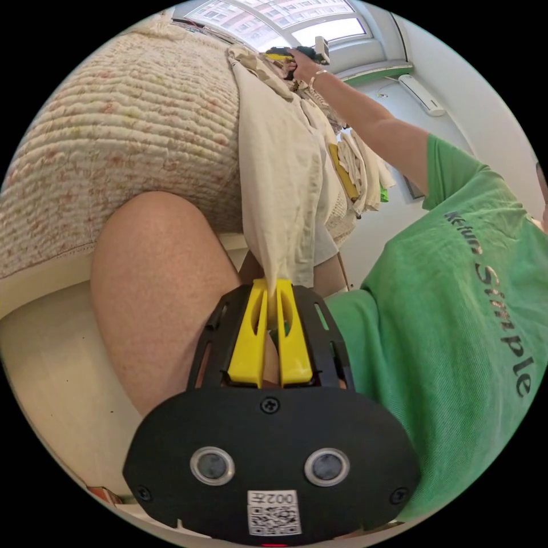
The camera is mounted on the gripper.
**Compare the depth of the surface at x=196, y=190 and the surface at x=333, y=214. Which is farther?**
the surface at x=333, y=214

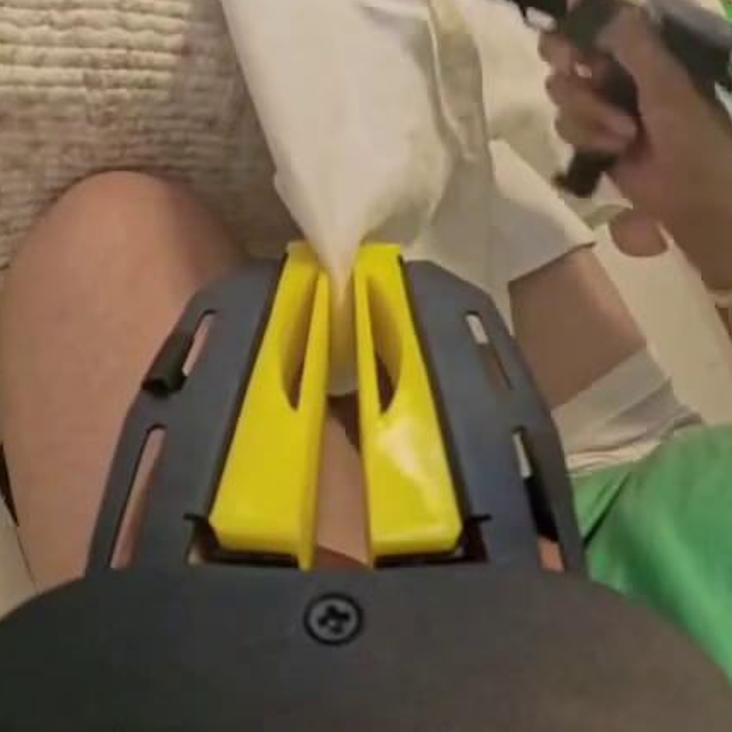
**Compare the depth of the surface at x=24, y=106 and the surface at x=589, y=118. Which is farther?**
the surface at x=589, y=118

